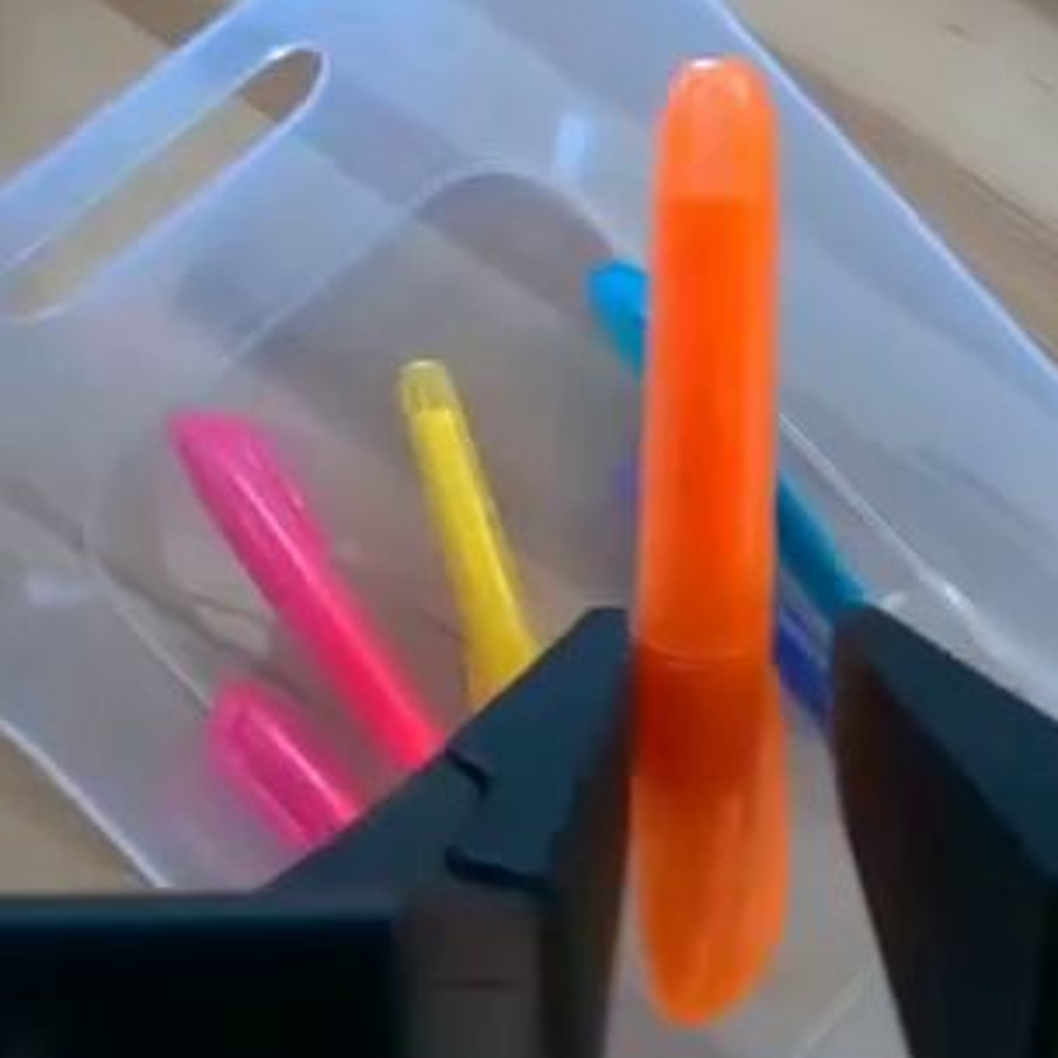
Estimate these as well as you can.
Compute the real length of the orange highlighter at (708, 788). -> 0.09 m
Which one is farther, camera-wise: the orange highlighter at (708, 788) or the yellow marker? -> The yellow marker
Can you tell whether the orange highlighter at (708, 788) is broader than 0.023 m? -> No
